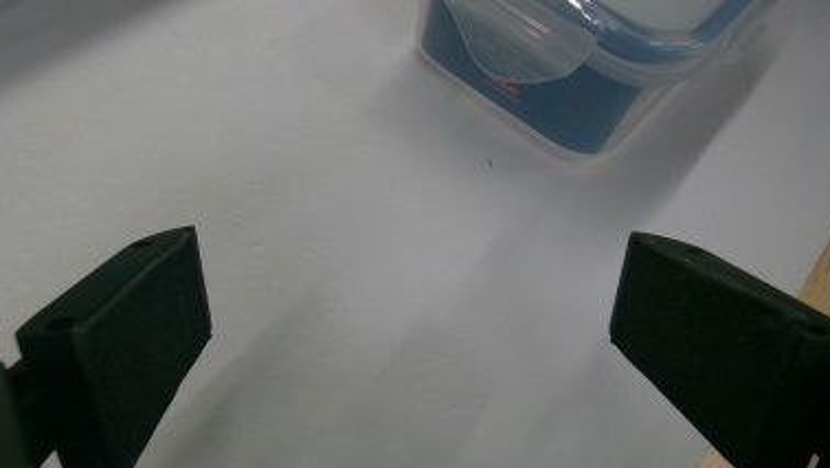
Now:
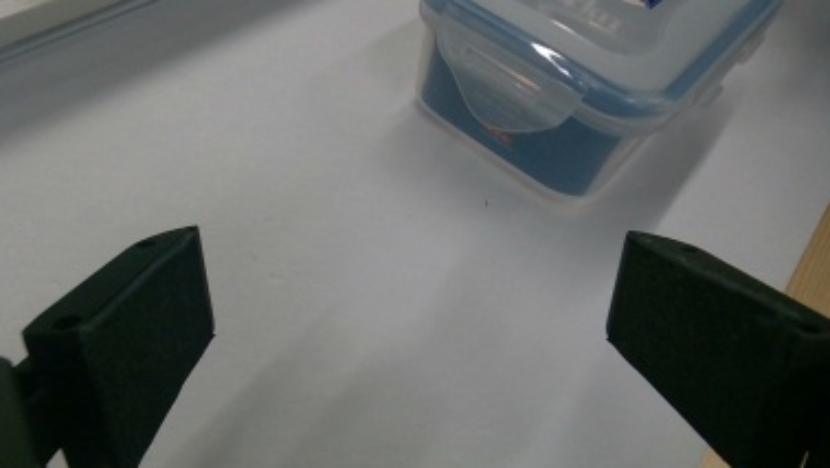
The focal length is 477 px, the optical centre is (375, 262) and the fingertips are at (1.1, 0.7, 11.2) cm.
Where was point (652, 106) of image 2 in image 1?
[680, 50]
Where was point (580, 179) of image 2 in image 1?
[595, 135]
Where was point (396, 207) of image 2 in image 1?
[391, 168]
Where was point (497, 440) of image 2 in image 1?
[491, 423]
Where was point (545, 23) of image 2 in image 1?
out of view
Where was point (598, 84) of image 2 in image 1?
[617, 25]
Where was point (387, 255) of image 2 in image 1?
[380, 221]
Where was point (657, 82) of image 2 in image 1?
[687, 20]
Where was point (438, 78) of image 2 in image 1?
[438, 22]
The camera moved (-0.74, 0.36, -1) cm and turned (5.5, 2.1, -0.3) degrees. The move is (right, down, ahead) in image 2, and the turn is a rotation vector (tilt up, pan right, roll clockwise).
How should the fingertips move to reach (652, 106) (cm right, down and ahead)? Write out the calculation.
Same point in image 1: (680, 50)
Lens distortion: small
With the camera's turn undone = (680, 50) rotated by (-5.5, -2.1, 0.3) degrees = (647, 108)
Parallax in x = 647 - 652 = -5 px, too small to triangulate
Depth by eye ≈ 12.8 cm
Right of the camera = (x - centre x) × depth / focal length = (652 - 375) × 12.8 / 477 = 7.4 cm
Down from the camera = (y - centre y) × depth / focal length = (106 - 262) × 12.8 / 477 = -4.2 cm
Offset = (right, down, depth) - fingertips = (7.4, -4.2, 12.8) - (1.1, 0.7, 11.2) = (6.3, -4.9, 1.6) cm
Between the fingers? no
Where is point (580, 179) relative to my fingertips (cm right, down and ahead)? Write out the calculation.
Same point in image 1: (595, 135)
Lens distortion: small
With the camera's turn undone = (595, 135) rotated by (-5.5, -2.1, 0.3) degrees = (570, 186)
Parallax in x = 570 - 580 = -10 px
Pixels from centre = 570 - 375 = 195 px
Depth = (focal length × move right - pixels from centre × move ahead) / parallax = (477 × (-0.74) - 195 × (-1)) / (-10) = (-352.98 - (-195)) / (-10) = -157.98 / (-10) = 15.8 cm
Right of the camera = (x - centre x) × depth / focal length = (580 - 375) × 15.8 / 477 = 6.8 cm
Down from the camera = (y - centre y) × depth / focal length = (179 - 262) × 15.8 / 477 = -2.7 cm
Offset = (right, down, depth) - fingertips = (6.8, -2.7, 15.8) - (1.1, 0.7, 11.2) = (5.7, -3.4, 4.6) cm
Between the fingers? no
